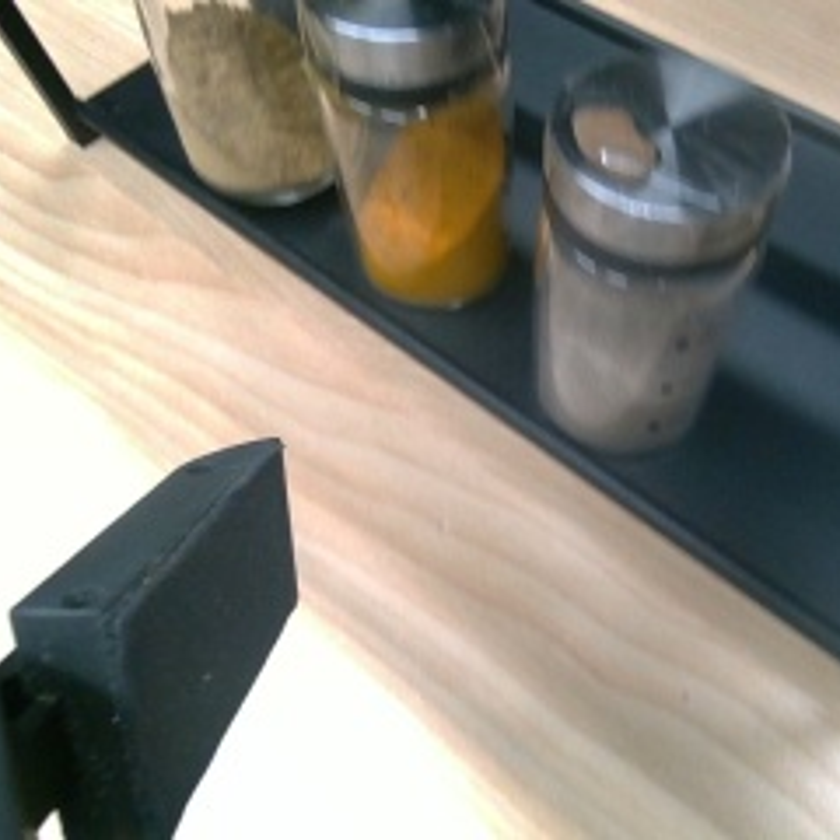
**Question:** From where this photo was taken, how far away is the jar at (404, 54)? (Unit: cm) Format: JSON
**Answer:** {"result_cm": 19.5}

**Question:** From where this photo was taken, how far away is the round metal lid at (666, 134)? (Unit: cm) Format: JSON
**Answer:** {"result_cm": 18.1}

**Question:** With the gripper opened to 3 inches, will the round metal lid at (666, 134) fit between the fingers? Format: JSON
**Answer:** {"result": true}

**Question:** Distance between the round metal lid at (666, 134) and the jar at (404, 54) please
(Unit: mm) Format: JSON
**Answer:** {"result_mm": 72}

